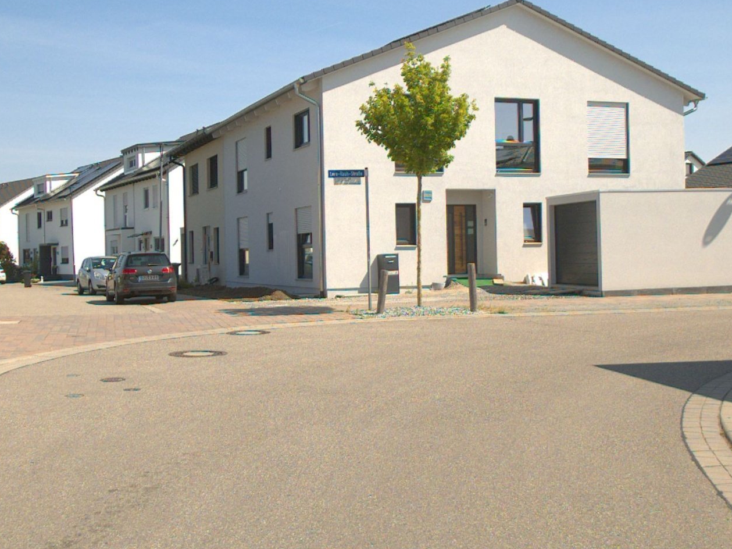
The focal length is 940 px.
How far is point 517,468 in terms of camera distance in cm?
656

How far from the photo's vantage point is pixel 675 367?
477 inches

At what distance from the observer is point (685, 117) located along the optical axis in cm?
3181

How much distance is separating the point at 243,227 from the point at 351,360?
23.5m

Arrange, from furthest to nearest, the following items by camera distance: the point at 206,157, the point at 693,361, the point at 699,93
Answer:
1. the point at 206,157
2. the point at 699,93
3. the point at 693,361

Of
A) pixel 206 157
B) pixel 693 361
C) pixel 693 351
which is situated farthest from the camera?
pixel 206 157

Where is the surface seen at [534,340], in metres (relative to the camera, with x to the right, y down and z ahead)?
(2.63, 0.99, 14.87)

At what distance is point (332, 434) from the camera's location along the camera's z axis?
7.74 meters

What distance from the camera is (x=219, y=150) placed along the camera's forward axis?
38.1m

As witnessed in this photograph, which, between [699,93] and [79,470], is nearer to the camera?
[79,470]

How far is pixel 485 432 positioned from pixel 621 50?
2479 cm

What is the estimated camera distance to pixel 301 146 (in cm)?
2915

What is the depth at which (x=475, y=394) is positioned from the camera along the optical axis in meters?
9.85

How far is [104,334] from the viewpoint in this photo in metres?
16.0

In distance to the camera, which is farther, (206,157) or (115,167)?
(115,167)

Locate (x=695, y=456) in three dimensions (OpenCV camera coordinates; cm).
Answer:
(245, 129, 715)

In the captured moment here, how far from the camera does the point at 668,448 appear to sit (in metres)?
7.36

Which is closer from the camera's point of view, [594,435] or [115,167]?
[594,435]

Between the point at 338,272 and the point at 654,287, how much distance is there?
8555mm

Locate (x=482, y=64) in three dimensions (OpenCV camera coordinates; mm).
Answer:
(3562, -6107, 28756)

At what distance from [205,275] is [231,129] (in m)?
6.23

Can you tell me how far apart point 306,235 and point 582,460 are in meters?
23.0

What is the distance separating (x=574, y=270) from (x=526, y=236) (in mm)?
6968
